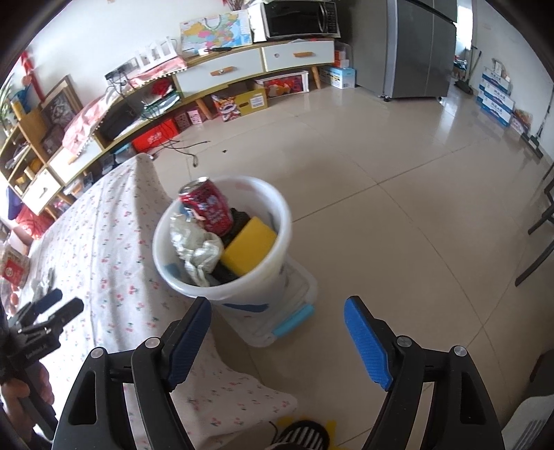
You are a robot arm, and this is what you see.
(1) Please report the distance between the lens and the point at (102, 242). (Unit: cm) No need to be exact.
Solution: approximately 27 centimetres
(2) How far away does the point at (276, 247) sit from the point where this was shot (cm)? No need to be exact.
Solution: approximately 23 centimetres
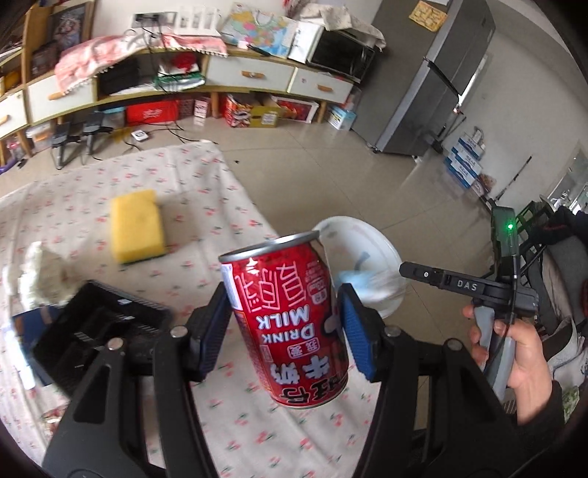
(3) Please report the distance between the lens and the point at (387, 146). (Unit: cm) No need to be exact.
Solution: approximately 139 centimetres
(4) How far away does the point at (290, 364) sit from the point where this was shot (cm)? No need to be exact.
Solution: approximately 8 centimetres
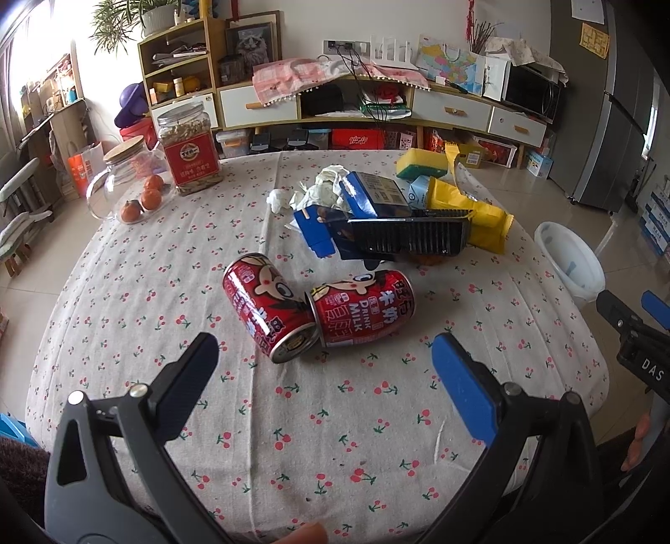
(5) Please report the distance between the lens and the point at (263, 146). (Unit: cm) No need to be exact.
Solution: approximately 107 centimetres
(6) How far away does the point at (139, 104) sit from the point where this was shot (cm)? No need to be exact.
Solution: approximately 89 centimetres
